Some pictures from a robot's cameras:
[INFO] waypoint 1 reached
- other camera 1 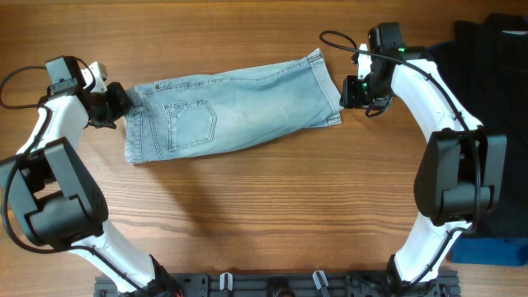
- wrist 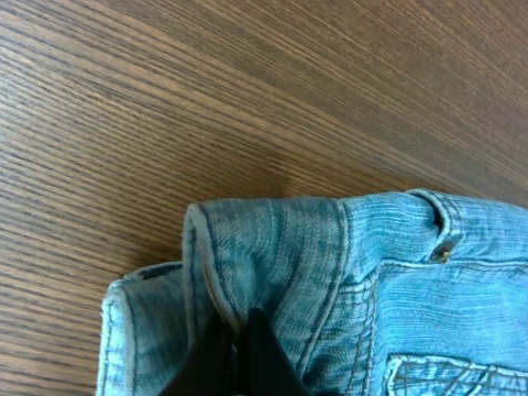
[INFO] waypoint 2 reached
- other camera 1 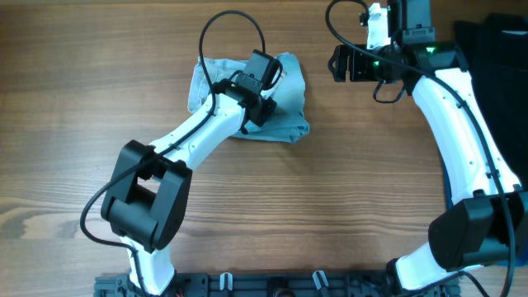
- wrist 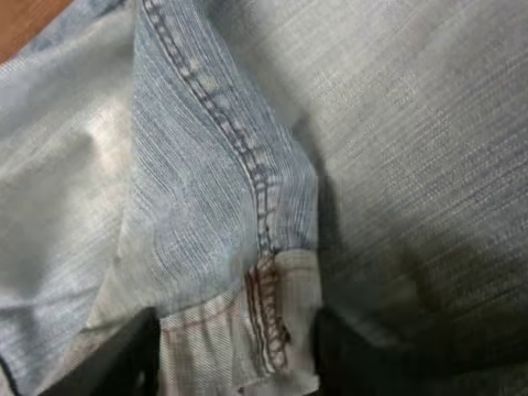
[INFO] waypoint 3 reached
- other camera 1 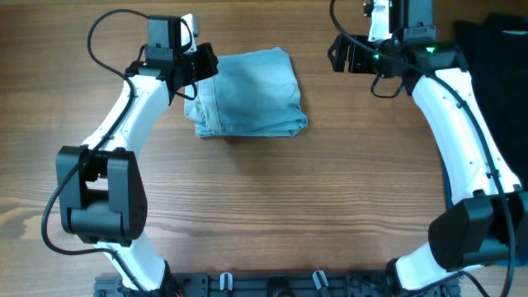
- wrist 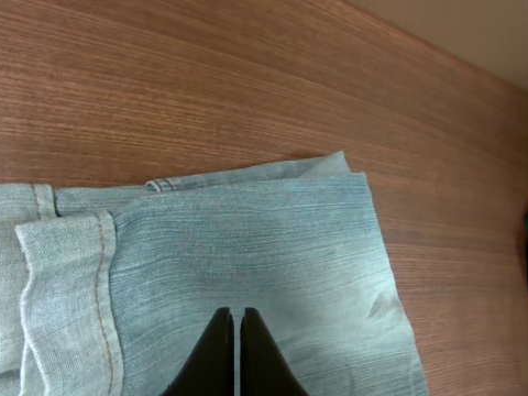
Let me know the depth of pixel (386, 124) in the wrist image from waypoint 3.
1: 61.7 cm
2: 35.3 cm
2: 35.3 cm
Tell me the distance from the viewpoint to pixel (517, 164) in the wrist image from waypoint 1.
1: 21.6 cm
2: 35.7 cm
1: 21.6 cm
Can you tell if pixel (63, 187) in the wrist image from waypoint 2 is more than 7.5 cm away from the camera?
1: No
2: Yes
2: Yes
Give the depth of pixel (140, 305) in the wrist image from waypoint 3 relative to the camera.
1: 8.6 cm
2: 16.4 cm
2: 16.4 cm
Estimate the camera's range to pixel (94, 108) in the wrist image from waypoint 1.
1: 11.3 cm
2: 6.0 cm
1: 11.3 cm
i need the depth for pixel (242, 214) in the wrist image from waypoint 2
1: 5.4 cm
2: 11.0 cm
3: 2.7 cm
2: 11.0 cm
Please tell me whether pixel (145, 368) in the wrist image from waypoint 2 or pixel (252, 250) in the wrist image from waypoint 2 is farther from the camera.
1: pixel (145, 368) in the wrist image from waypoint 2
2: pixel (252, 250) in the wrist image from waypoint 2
2: pixel (252, 250) in the wrist image from waypoint 2
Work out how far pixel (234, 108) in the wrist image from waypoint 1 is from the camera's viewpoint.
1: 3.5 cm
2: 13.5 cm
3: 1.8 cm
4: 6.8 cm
2: 13.5 cm
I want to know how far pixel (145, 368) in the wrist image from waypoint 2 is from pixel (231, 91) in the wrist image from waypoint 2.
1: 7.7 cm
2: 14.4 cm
1: 7.7 cm
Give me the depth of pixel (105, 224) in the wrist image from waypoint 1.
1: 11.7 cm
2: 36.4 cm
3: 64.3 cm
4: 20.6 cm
1: 11.7 cm
